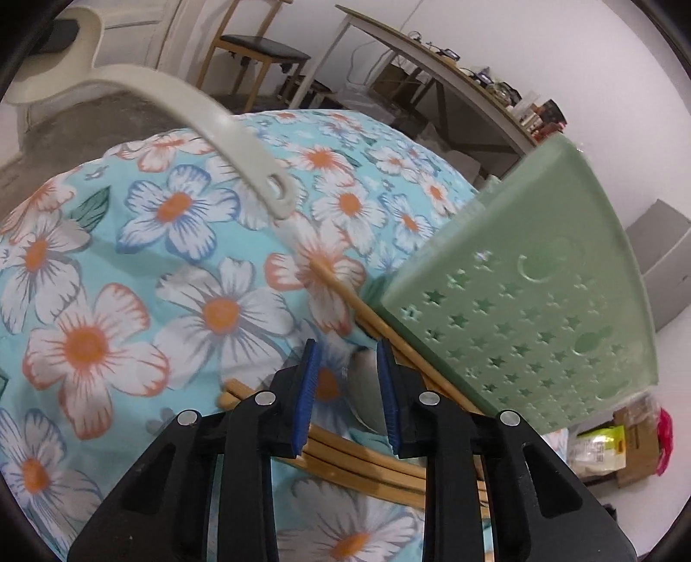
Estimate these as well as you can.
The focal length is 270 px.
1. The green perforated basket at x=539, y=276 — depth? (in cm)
around 9.4 cm
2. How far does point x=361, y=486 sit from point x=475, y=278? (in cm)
around 10.5 cm
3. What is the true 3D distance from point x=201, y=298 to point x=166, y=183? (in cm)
around 7.6 cm
